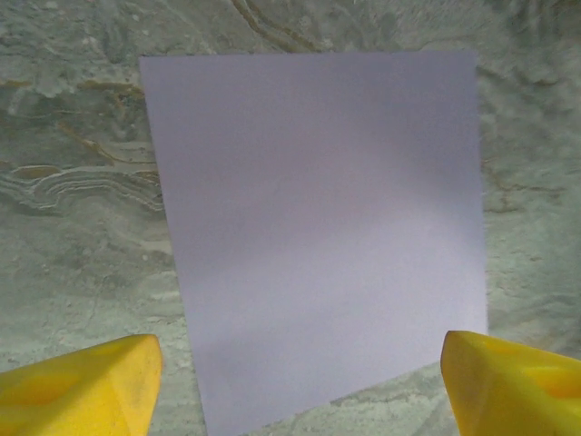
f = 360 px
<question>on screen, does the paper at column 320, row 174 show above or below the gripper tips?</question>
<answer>The paper at column 320, row 174 appears above the gripper tips in the photo.</answer>
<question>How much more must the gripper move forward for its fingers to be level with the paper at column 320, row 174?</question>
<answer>The fingertips would come level with the paper at column 320, row 174 after a forward move of 12 centimeters.</answer>
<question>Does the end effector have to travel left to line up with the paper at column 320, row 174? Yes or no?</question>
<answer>No.</answer>
